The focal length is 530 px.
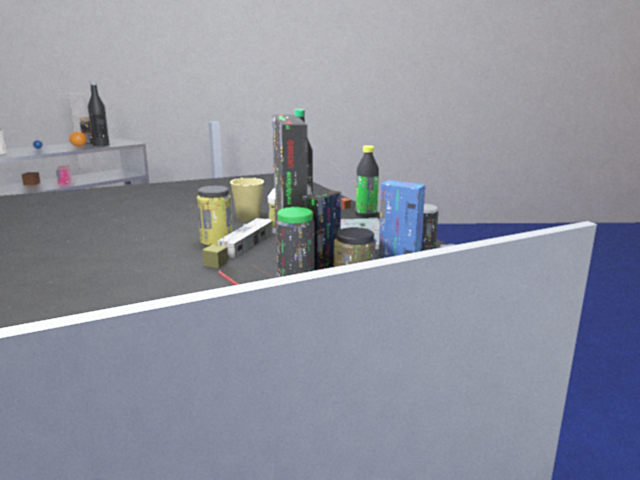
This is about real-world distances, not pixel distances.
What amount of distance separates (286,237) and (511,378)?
505 mm

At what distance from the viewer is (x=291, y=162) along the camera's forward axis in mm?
1115

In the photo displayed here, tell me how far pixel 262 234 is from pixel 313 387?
0.65 meters

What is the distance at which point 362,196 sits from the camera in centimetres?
153.6

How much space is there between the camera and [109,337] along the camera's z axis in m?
0.61

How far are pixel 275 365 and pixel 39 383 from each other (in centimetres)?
27.4

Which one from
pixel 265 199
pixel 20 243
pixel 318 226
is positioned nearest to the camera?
pixel 318 226

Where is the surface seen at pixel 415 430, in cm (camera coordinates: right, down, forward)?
(16.2, 32.3, 88.7)

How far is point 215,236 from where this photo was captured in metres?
1.30

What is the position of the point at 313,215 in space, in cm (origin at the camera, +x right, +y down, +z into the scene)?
(-1.3, -5.1, 109.9)

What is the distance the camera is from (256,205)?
4.928ft

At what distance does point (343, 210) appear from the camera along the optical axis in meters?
1.63

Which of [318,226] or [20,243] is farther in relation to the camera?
[20,243]

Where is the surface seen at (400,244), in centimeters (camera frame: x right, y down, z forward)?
(17.9, 1.0, 116.2)

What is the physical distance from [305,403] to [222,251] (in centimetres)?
50.6

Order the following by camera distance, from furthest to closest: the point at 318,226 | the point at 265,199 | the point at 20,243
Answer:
the point at 265,199 → the point at 20,243 → the point at 318,226

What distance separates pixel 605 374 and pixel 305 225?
1.78 m

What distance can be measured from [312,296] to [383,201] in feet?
1.62

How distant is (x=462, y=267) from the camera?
82.4 cm

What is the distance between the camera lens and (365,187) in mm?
1524

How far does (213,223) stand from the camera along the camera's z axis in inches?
50.64
